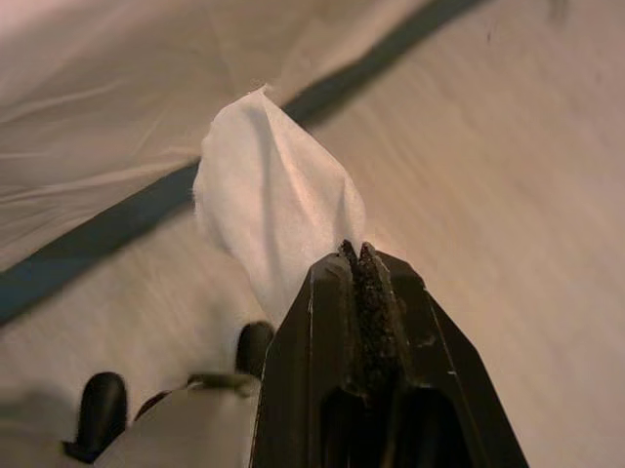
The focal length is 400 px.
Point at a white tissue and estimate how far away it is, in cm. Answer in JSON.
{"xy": [278, 204], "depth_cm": 11.9}
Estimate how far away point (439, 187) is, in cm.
75.0
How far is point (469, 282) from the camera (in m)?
0.706
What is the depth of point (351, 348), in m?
0.064
